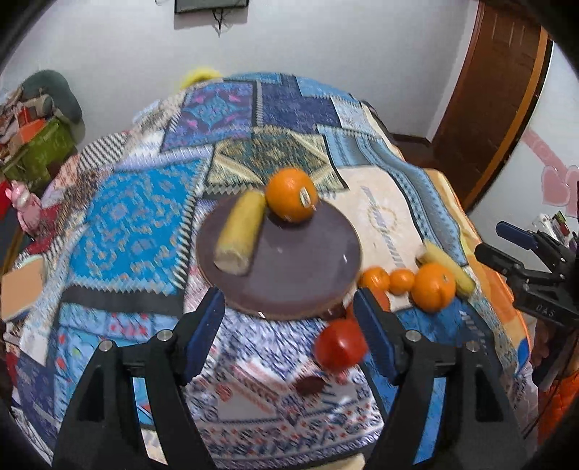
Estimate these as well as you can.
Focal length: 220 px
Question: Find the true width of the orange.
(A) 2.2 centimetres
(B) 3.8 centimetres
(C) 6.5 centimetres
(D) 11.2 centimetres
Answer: (C) 6.5 centimetres

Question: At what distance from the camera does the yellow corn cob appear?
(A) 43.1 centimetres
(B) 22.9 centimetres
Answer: (B) 22.9 centimetres

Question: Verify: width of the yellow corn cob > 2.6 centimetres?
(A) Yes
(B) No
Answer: (A) Yes

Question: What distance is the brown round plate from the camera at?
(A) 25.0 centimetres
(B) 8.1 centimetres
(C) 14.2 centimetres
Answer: (A) 25.0 centimetres

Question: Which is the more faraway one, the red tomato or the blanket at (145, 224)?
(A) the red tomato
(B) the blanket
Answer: (B) the blanket

